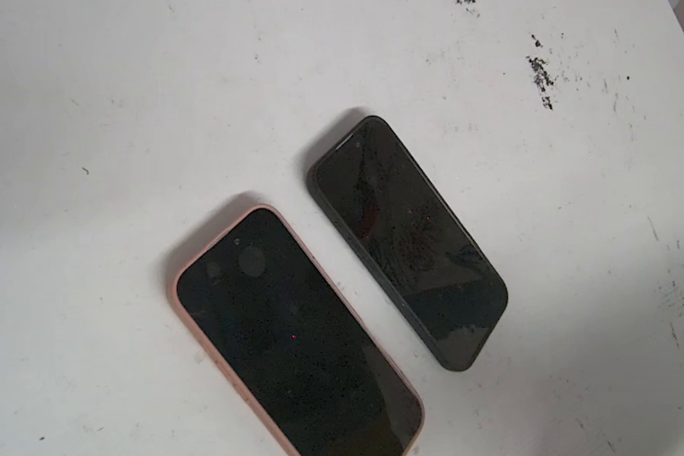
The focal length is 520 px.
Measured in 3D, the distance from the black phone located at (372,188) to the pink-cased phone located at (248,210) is 8.0 centimeters.
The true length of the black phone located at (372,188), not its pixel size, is 14.9 centimeters.
